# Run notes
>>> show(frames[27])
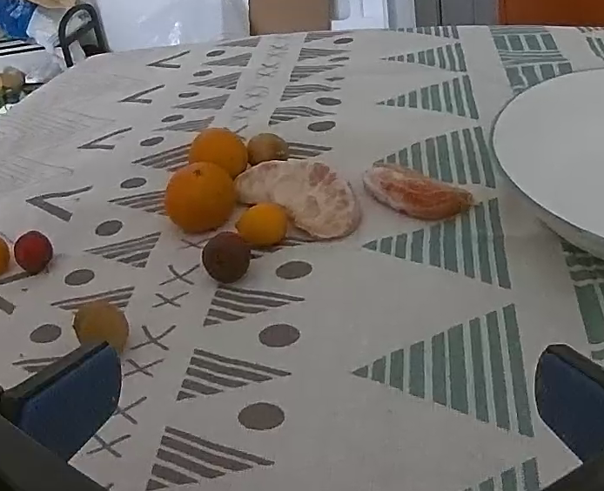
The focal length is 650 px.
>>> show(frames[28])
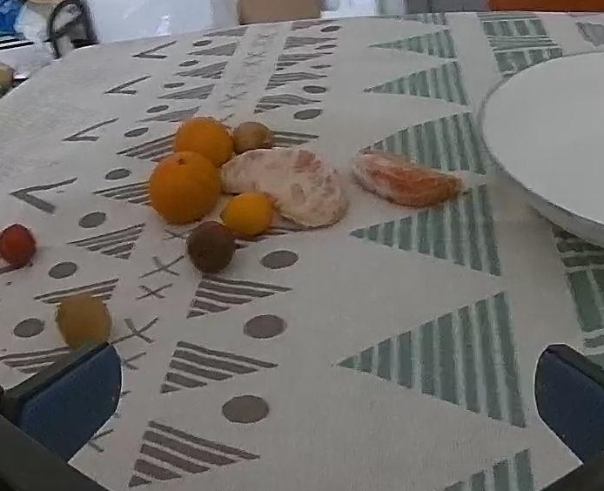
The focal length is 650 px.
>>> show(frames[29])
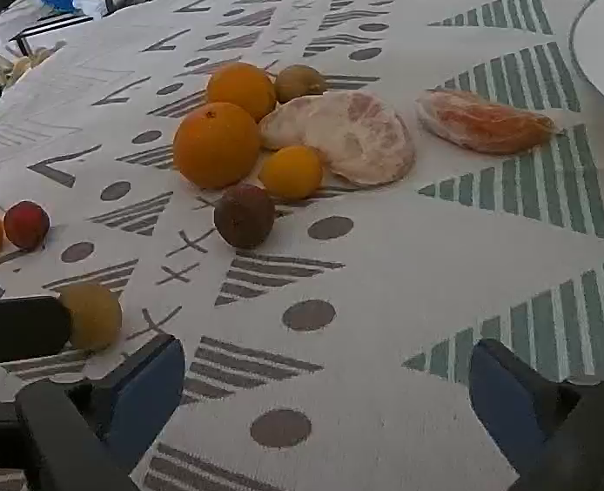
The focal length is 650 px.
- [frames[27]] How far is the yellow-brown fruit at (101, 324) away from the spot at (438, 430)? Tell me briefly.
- roughly 160 mm
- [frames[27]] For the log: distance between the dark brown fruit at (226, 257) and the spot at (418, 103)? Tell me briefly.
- They're about 211 mm apart.
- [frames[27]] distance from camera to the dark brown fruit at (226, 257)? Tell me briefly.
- That's 329 mm.
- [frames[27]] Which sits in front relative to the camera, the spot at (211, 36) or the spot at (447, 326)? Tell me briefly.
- The spot at (447, 326) is in front.
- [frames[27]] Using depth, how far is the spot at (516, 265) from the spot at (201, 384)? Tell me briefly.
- approx 162 mm
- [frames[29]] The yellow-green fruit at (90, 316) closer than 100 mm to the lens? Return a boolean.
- False
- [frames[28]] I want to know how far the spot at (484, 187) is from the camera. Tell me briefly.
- It's 348 mm away.
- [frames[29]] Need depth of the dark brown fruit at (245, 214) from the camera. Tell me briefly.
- Depth: 259 mm.
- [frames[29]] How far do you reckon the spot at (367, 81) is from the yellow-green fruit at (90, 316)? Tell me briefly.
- They're about 198 mm apart.
